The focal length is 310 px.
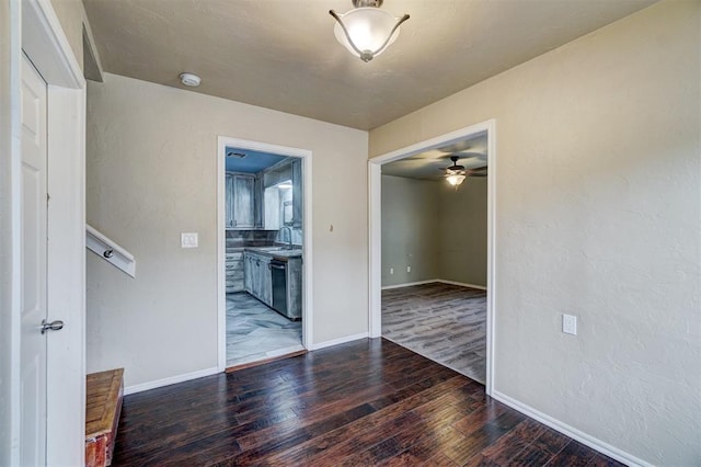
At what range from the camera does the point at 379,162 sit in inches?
142

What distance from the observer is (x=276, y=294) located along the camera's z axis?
471 cm

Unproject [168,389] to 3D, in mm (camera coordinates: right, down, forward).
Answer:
(-1459, 1249, 2520)

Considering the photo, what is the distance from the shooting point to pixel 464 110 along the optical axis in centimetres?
261

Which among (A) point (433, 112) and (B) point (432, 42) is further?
(A) point (433, 112)

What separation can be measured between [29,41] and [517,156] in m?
2.61

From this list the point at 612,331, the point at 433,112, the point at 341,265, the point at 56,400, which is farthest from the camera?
the point at 341,265

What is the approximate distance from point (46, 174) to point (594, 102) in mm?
2879

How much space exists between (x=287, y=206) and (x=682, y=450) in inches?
221

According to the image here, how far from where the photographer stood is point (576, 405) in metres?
1.97

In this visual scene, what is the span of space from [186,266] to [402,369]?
6.92 ft

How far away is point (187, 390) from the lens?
251cm

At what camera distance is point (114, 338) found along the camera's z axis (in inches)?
94.2

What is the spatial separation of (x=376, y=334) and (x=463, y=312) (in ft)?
5.80

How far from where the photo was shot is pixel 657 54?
163 cm

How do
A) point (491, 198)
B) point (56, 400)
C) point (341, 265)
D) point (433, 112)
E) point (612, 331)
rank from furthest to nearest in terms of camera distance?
point (341, 265)
point (433, 112)
point (491, 198)
point (612, 331)
point (56, 400)

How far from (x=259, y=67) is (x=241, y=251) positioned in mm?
4489

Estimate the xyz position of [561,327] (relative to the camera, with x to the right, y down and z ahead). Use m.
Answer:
(1.37, 0.61, 2.04)

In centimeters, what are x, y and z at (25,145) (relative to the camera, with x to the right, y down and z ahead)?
(-122, -33, 118)

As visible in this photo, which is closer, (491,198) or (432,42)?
(432,42)

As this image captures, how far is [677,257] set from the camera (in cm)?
159

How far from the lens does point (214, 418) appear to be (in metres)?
2.15

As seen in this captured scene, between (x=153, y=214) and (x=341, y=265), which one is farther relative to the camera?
(x=341, y=265)
